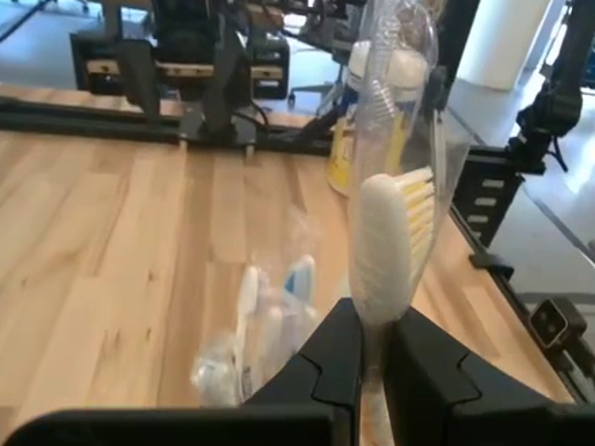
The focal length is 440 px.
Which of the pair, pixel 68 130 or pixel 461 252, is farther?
pixel 68 130

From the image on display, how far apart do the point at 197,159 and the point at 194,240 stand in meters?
0.21

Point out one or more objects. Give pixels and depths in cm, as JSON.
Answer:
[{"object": "wrapped toothbrush", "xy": [381, 243], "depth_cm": 8.5}]

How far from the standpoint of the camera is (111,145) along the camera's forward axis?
0.71 meters

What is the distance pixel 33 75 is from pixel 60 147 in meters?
2.88

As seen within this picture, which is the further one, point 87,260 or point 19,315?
point 87,260

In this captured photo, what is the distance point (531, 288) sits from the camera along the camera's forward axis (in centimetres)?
196.4

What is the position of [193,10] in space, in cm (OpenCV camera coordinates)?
(-8.9, -18.3, 38.8)

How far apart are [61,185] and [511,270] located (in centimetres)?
61.4

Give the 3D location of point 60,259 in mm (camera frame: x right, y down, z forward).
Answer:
(-254, 40, 490)

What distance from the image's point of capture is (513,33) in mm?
4267

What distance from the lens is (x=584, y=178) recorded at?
3140mm

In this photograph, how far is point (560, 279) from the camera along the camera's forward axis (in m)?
2.04

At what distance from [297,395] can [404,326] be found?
33 mm

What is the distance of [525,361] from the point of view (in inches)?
17.62

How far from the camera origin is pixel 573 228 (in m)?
2.50

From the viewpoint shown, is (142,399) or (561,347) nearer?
(142,399)

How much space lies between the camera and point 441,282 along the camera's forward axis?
539 millimetres
